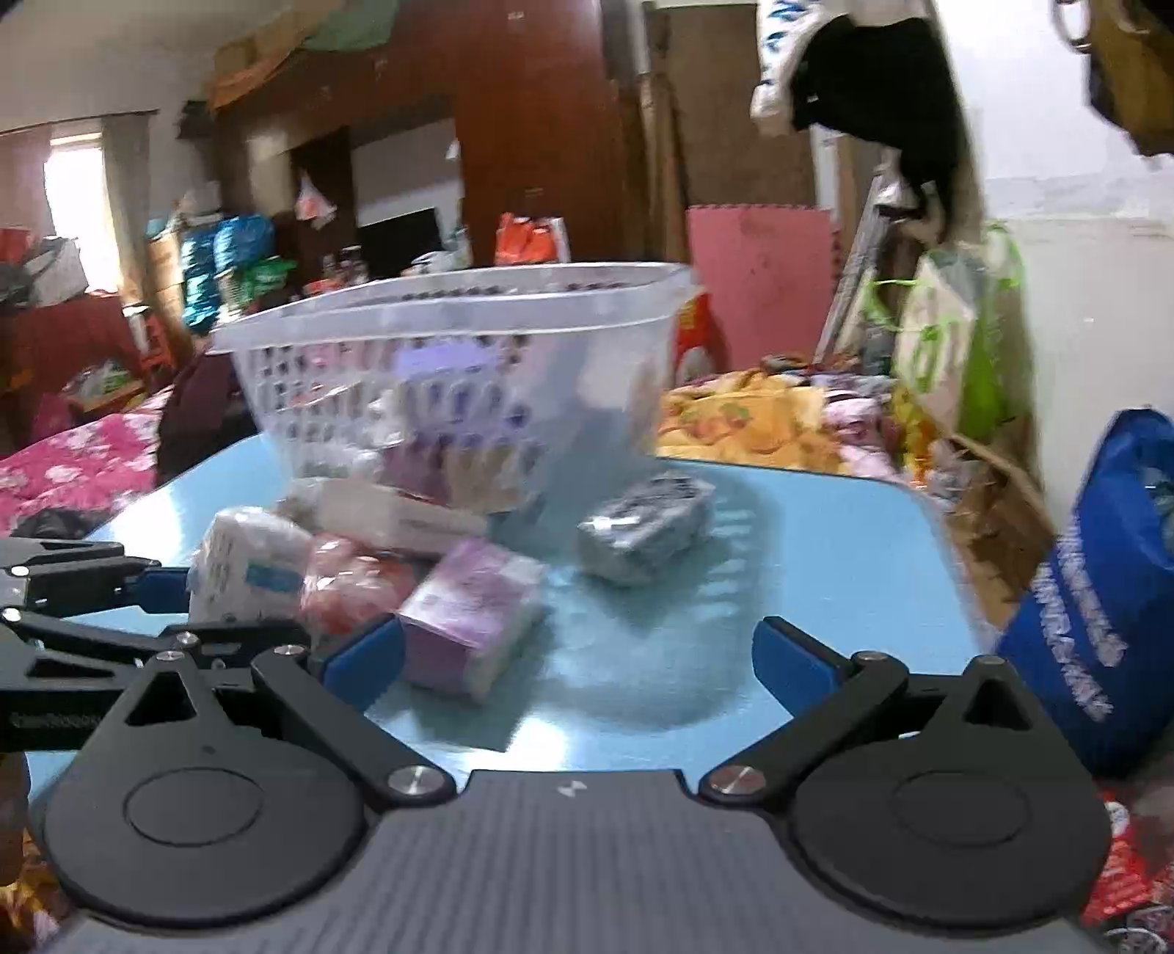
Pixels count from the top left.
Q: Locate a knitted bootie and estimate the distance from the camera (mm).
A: Not in view.
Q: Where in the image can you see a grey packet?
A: (646, 529)
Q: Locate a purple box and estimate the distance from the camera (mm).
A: (469, 616), 186 mm
